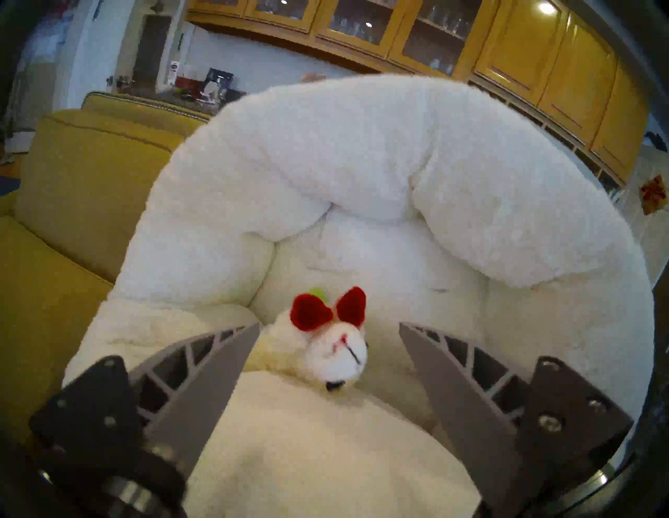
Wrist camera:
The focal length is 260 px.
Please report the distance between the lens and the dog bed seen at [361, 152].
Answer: Roughly 193 millimetres
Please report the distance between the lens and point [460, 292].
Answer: Roughly 286 millimetres
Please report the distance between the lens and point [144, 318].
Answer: Roughly 218 millimetres
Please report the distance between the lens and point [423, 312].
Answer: Roughly 295 millimetres
